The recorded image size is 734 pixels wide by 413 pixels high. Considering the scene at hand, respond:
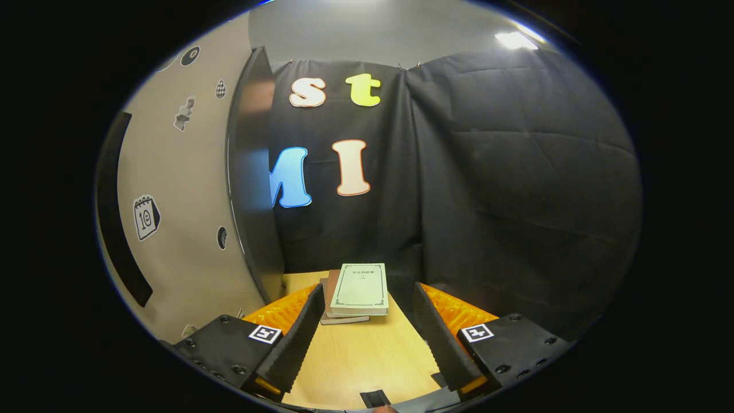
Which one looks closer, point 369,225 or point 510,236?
point 510,236

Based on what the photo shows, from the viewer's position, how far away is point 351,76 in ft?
2.471

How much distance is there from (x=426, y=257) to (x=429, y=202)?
1.015 feet

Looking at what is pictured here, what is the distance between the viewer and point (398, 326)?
45.7 cm

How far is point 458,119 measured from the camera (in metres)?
0.623

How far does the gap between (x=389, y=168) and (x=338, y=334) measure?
0.808 m

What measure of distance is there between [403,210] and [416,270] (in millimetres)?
372

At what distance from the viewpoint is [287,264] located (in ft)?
2.612

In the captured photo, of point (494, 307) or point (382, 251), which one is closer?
point (494, 307)

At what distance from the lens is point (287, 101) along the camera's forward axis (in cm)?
67.4

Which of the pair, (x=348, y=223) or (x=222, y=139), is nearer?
(x=222, y=139)

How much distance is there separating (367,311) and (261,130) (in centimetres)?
66.4

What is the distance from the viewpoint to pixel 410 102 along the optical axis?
0.796 metres

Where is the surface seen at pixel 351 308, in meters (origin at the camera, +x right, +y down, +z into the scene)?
(-0.044, 0.302, 0.432)

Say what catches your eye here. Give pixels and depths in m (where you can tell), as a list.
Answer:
- cabinet door (252,172): 0.385 m
- wooden table (360,355)

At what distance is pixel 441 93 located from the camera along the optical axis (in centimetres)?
64.9

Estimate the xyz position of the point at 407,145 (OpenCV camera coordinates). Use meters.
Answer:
(0.191, -0.361, 0.829)

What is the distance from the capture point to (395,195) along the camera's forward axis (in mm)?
884
